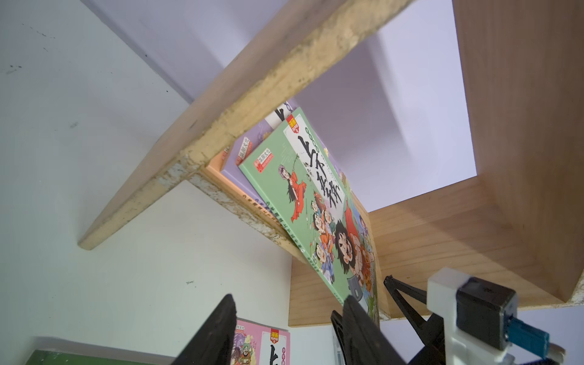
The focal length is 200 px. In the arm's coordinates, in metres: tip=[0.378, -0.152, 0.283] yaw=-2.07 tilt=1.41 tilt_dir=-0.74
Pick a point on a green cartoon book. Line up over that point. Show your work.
Green cartoon book: pixel (289, 170)
Going straight down, the gripper lands at: (72, 361)
Offset right in the image ≈ 0.018 m
Offset up in the image ≈ 0.118 m
Image right, in the arm's axes = (cos(yaw), sin(yaw)) = (cos(-2.07), sin(-2.07)) = (-0.479, -0.878)
Image up, in the arm's axes = (-sin(yaw), cos(yaw)) = (0.878, -0.479)
Move = offset right · image right + offset up · image up = 0.018 · (-0.479, -0.878) + 0.118 · (0.878, -0.479) = (0.095, -0.072) m
New position = tip + move = (0.378, -0.152) + (0.095, -0.072) = (0.473, -0.224) m
Length of the move = √(0.095² + (-0.072)²) = 0.119 m
Lined up already (within 0.02 m)? 0.119 ≥ 0.02, so no
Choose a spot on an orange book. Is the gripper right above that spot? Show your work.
Orange book: pixel (238, 190)
Going straight down, the gripper lands at: (72, 361)
Offset right in the image ≈ -0.021 m (measured in the arm's xy plane; from this camera angle, the point appears right of the landing spot)
Offset up in the image ≈ 0.070 m
Image right, in the arm's axes = (cos(yaw), sin(yaw)) = (cos(-2.07), sin(-2.07)) = (-0.479, -0.878)
Image up, in the arm's axes = (-sin(yaw), cos(yaw)) = (0.878, -0.479)
Move = offset right · image right + offset up · image up = -0.021 · (-0.479, -0.878) + 0.070 · (0.878, -0.479) = (0.072, -0.015) m
New position = tip + move = (0.378, -0.152) + (0.072, -0.015) = (0.450, -0.167) m
Length of the move = √(0.072² + (-0.015)²) = 0.074 m
Lined up (within 0.02 m)? 0.074 ≥ 0.02, so no
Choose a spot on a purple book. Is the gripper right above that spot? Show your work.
Purple book: pixel (250, 140)
Going straight down, the gripper lands at: (72, 361)
Offset right in the image ≈ -0.028 m (measured in the arm's xy plane; from this camera angle, the point appears right of the landing spot)
Offset up in the image ≈ 0.114 m
Image right, in the arm's axes = (cos(yaw), sin(yaw)) = (cos(-2.07), sin(-2.07)) = (-0.479, -0.878)
Image up, in the arm's axes = (-sin(yaw), cos(yaw)) = (0.878, -0.479)
Move = offset right · image right + offset up · image up = -0.028 · (-0.479, -0.878) + 0.114 · (0.878, -0.479) = (0.114, -0.030) m
New position = tip + move = (0.378, -0.152) + (0.114, -0.030) = (0.492, -0.182) m
Length of the move = √(0.114² + (-0.030)²) = 0.118 m
Lined up (within 0.02 m)? 0.118 ≥ 0.02, so no
